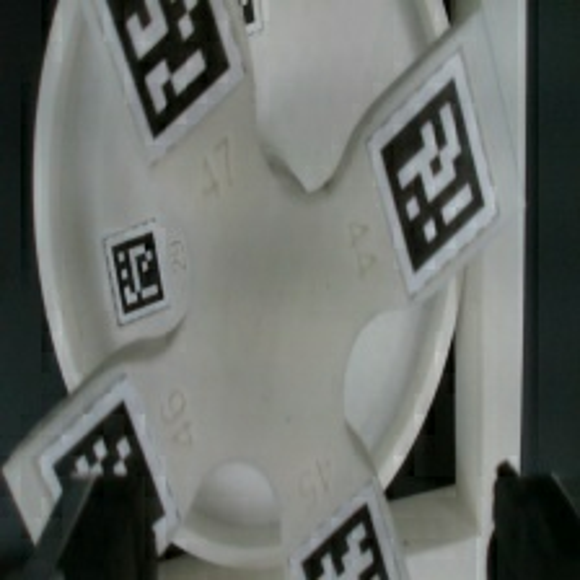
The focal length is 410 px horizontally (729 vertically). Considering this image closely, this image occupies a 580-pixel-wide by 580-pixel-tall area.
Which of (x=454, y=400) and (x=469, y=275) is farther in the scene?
(x=454, y=400)

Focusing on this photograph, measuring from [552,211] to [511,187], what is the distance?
14.9 cm

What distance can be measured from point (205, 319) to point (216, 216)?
0.014 metres

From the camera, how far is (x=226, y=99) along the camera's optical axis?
0.093m

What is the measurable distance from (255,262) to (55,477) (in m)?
0.058

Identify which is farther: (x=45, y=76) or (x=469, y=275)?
(x=469, y=275)

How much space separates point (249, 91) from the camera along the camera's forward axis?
9.3 centimetres

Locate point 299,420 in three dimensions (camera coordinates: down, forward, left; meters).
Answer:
(0.019, 0.103, -0.001)

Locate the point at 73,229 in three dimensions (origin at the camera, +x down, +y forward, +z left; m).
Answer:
(-0.015, 0.194, 0.104)

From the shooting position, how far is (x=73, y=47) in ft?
0.590

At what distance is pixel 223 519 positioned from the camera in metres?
0.219

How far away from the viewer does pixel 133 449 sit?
101mm

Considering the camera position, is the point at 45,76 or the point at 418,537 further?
the point at 418,537

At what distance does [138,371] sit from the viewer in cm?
9.9

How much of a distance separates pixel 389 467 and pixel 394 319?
0.145ft

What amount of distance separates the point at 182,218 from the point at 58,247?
12.5 cm

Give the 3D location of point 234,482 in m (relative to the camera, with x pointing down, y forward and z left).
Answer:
(0.059, 0.218, 0.032)

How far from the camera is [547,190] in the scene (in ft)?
0.723

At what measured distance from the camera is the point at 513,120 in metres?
0.185

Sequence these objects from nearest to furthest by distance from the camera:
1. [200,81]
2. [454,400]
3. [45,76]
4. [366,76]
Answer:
1. [200,81]
2. [45,76]
3. [366,76]
4. [454,400]

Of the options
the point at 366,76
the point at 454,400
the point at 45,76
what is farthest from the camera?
the point at 454,400

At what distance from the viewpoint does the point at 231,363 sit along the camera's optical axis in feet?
0.329
